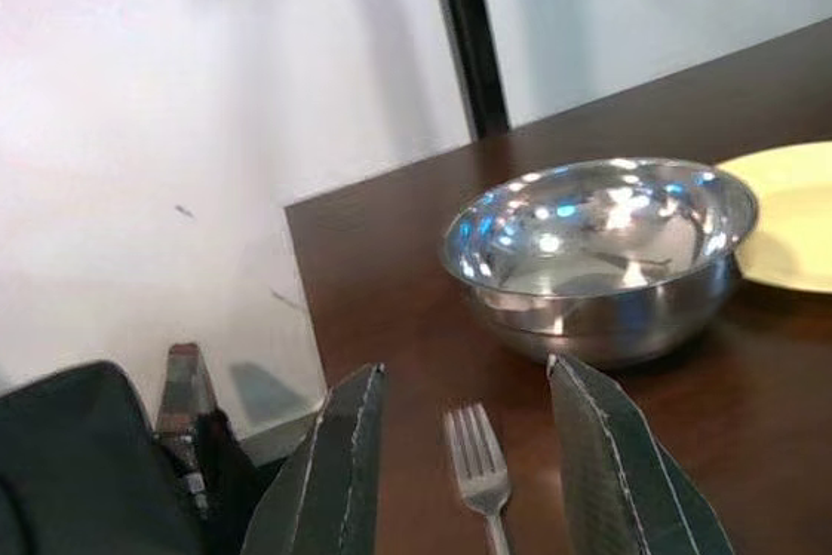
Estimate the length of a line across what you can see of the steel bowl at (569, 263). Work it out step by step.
Physical size: about 14.3 cm
Edges: (442, 263), (731, 263)
Size in the image = 731 - 442 = 289 px
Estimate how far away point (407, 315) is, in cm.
42.7
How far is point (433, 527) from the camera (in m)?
0.266
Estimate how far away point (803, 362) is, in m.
0.287
